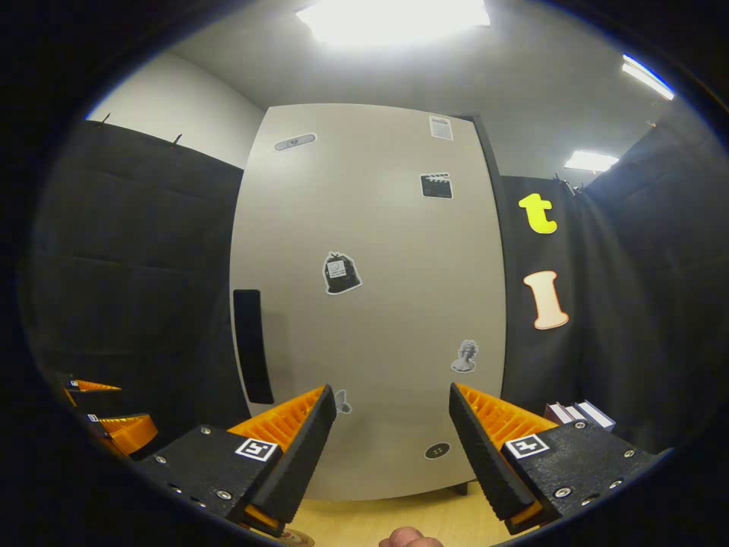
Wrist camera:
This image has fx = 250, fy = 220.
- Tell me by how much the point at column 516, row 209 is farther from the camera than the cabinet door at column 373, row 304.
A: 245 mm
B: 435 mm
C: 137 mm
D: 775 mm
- D
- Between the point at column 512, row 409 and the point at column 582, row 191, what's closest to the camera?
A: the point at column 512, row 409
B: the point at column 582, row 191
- A
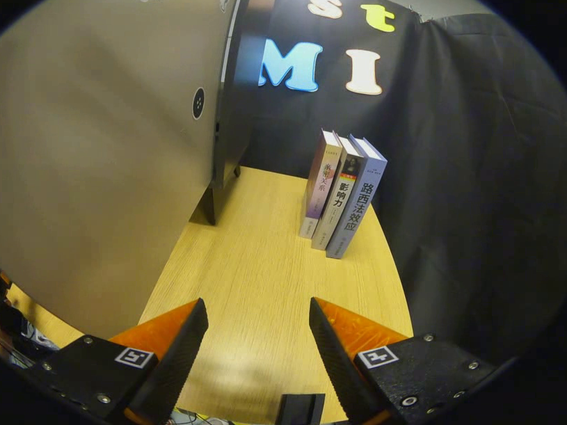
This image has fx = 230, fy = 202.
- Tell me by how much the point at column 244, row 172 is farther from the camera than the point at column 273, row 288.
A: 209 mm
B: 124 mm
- A
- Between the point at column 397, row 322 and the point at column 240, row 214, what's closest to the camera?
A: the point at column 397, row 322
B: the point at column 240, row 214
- A
